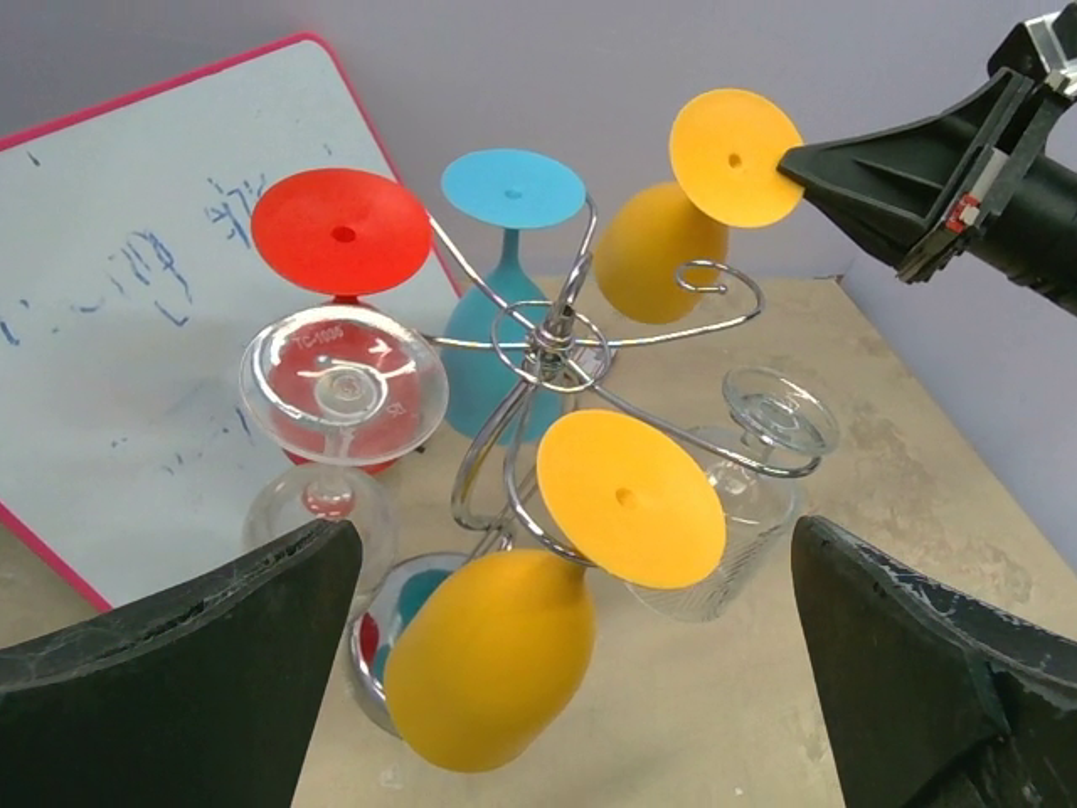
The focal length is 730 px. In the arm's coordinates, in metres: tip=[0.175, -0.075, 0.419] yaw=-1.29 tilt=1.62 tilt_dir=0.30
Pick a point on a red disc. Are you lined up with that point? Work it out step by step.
Red disc: at (339, 219)
Going straight down, the gripper lands: below the image
Offset right in the image: about -0.094 m
Offset up in the image: about 0.196 m
Image right, in the arm's axes = (cos(yaw), sin(yaw)) = (cos(-1.29), sin(-1.29)) = (0.277, -0.961)
Image up, in the arm's axes = (-sin(yaw), cos(yaw)) = (0.961, 0.277)
Move = offset right * image right + offset up * image up = -0.094 * (0.277, -0.961) + 0.196 * (0.961, 0.277) = (0.162, 0.145) m
Target = tip + move = (0.175, -0.075) + (0.162, 0.145) = (0.337, 0.070) m
Distance to move = sqrt(0.162^2 + 0.145^2) = 0.217 m
Lined up (within 0.02 m)? 0.217 >= 0.02, so no
